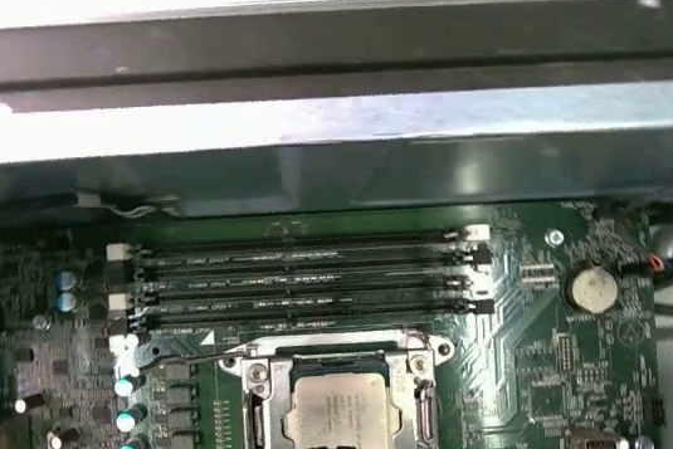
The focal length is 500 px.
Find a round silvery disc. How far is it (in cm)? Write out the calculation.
Pixel: (590, 288)
Edge pixels: (578, 274), (611, 307)
Span in the image = sqrt((611 - 578)^2 + (307 - 274)^2) = 47 px
True span ≈ 2.0 cm
Distance = focal length * true span / span in the image = 500 * 2.0 / 47 = 21.3 cm
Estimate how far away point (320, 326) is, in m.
0.22
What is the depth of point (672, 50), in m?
0.07
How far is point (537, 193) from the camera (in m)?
0.20
